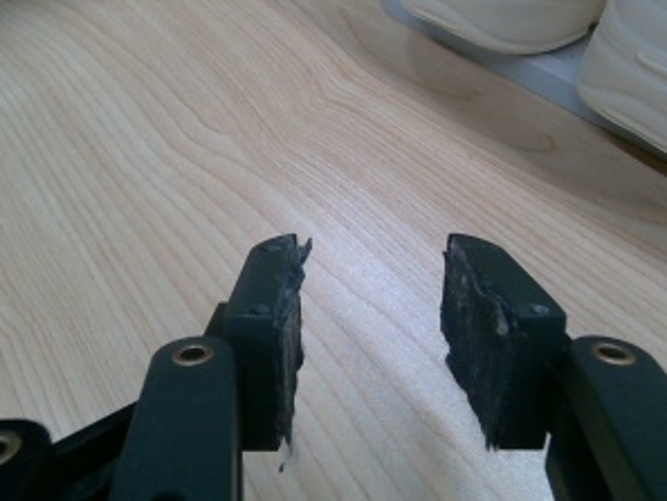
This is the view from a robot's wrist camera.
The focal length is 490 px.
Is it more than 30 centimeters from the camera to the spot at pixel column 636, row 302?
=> no
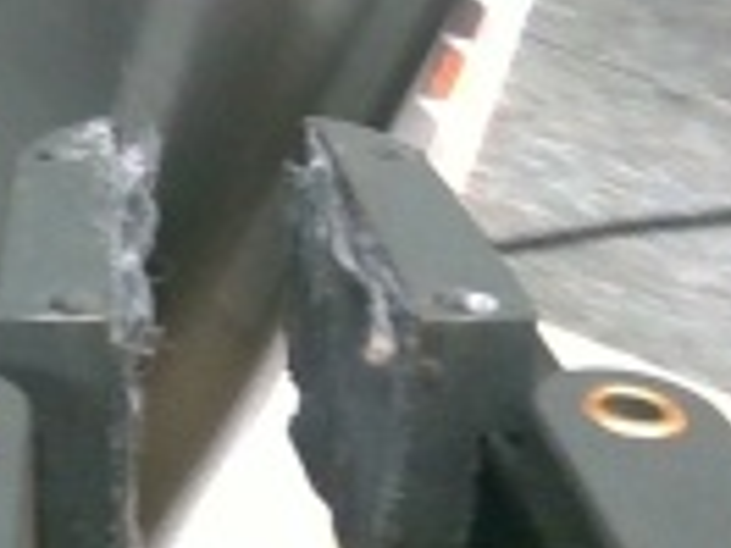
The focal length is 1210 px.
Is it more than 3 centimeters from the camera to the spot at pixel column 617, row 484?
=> yes
